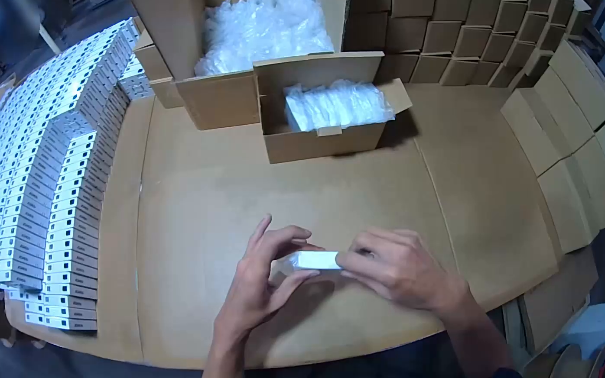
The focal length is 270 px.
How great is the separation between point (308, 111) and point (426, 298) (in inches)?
13.40

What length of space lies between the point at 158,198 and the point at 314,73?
390 mm

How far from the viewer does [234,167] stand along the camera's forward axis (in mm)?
510

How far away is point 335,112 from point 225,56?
25.9cm

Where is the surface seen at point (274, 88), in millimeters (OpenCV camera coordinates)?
(-50, -186, 467)

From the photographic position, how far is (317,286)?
16.44 inches

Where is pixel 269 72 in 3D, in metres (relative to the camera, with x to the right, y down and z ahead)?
(-0.060, -0.217, 0.459)

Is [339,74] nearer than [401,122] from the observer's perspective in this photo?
Yes

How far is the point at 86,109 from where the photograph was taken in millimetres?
412

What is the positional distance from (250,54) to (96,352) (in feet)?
2.234

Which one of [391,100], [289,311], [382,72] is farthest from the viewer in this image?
[382,72]

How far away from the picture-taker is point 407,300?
0.806ft

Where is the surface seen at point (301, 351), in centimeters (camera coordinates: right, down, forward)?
(0.0, 26.4, 37.6)

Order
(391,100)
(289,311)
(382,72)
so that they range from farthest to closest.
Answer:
(382,72) > (391,100) > (289,311)

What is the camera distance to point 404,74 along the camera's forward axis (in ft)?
1.873

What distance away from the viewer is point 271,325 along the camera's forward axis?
0.392 m

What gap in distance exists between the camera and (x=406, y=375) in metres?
0.363

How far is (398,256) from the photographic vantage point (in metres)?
0.251

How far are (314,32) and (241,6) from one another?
0.211 m

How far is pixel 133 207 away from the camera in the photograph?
0.475 metres

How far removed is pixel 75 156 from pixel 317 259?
1.813 feet

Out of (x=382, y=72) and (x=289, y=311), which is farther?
(x=382, y=72)
